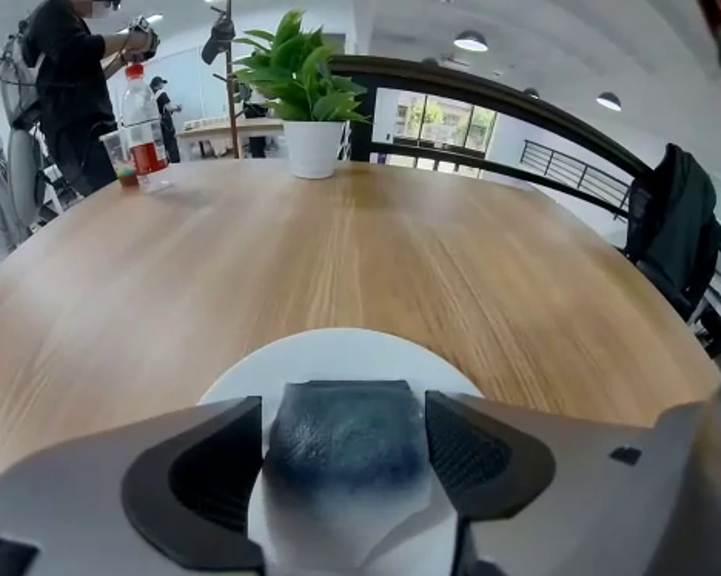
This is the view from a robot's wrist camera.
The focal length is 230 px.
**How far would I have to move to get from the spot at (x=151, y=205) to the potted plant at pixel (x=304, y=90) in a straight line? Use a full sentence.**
Between the spot at (x=151, y=205) and the potted plant at pixel (x=304, y=90), the distance is 31.0 centimetres.

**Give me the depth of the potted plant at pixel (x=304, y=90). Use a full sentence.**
The depth of the potted plant at pixel (x=304, y=90) is 28.9 centimetres.

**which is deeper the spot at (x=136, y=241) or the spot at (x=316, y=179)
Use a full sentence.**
Comparing the spot at (x=136, y=241) with the spot at (x=316, y=179), the object at greater depth is the spot at (x=316, y=179).

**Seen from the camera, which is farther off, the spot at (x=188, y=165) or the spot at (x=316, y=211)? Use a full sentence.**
Measured from the camera, the farther of the spot at (x=188, y=165) and the spot at (x=316, y=211) is the spot at (x=188, y=165).

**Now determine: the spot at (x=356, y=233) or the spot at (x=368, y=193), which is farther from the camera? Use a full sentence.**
When the spot at (x=356, y=233) and the spot at (x=368, y=193) are compared by camera distance, the farther is the spot at (x=368, y=193).

